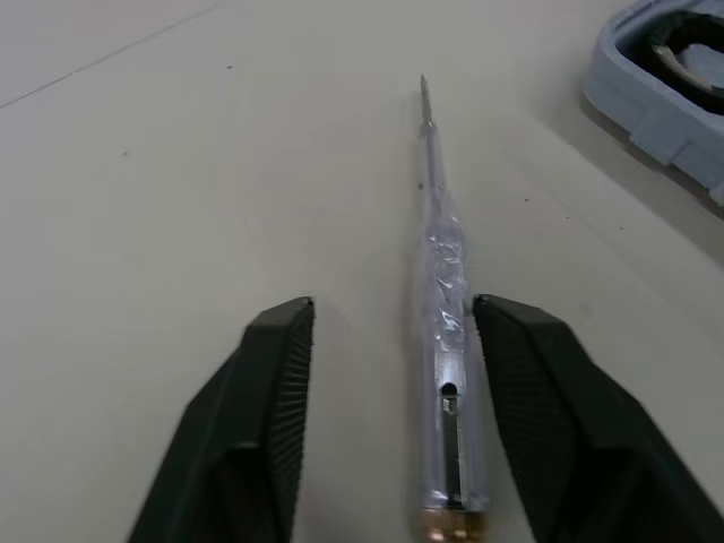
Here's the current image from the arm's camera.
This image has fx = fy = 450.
**what is distance of the spot at x=615, y=328 to the camera
Answer in centimetres.**
11.1 centimetres.

**Of the spot at x=380, y=337 and the spot at x=76, y=83, which sits deeper in the scene?**
The spot at x=76, y=83.

**distance camera the spot at x=456, y=520
Answer in centimetres.**
8.7 centimetres.

